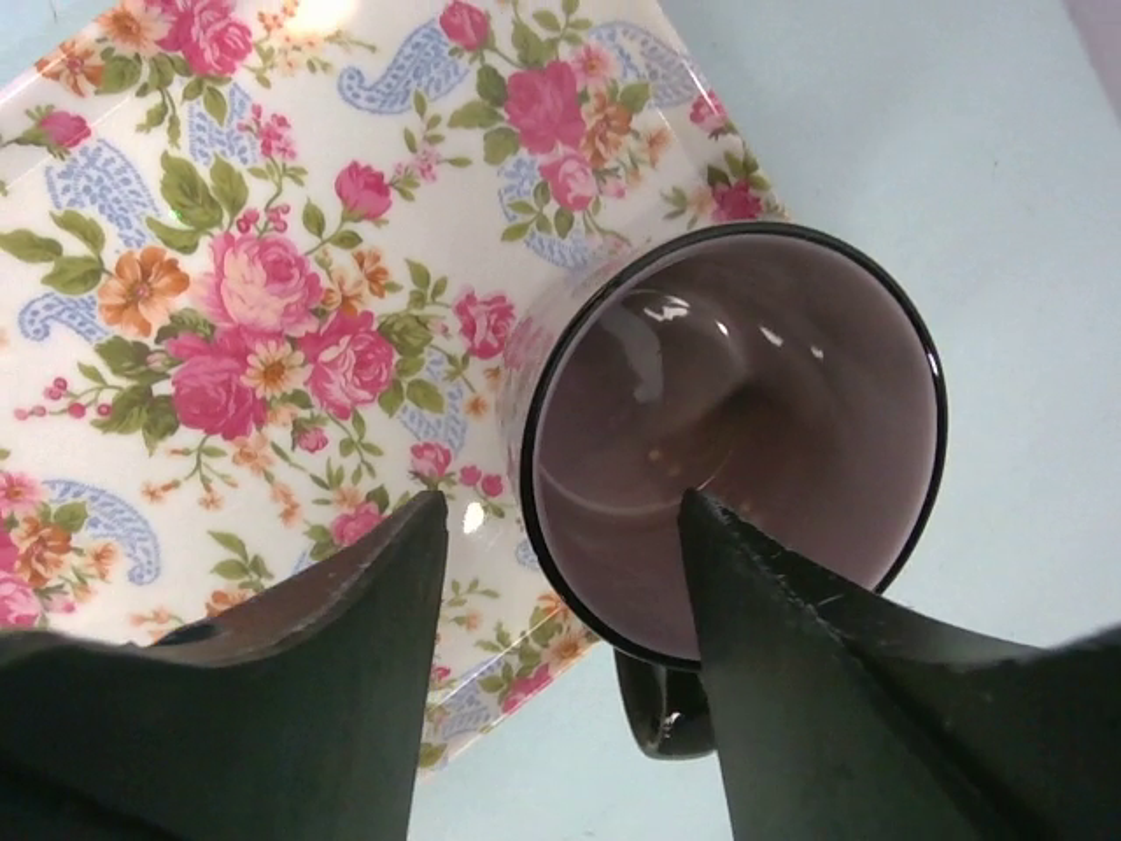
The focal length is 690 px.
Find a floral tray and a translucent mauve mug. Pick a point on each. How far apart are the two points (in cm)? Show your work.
Floral tray: at (286, 218), depth ≈ 18.9 cm
Translucent mauve mug: at (745, 363), depth ≈ 20.8 cm
Difference in the image plane ≈ 13.8 cm
Depth difference = 20.8 − 18.9 = 1.9 cm
Straight-line distance = √(difference in the image plane² + depth difference²) = √(13.8² + 1.9²) = 13.9 cm
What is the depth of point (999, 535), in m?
0.255
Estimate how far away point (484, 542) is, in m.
0.217
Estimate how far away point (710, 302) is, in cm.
20.0
